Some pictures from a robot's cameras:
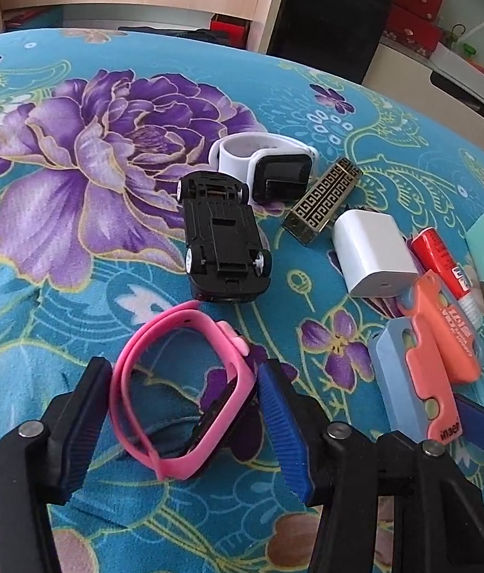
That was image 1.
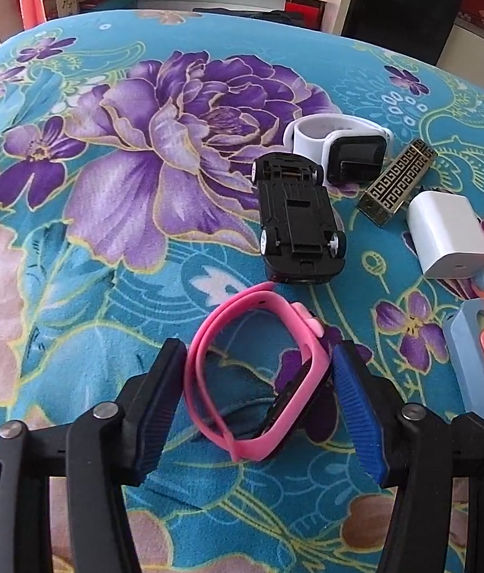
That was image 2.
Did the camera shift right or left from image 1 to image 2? left
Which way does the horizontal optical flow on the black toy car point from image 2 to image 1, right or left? left
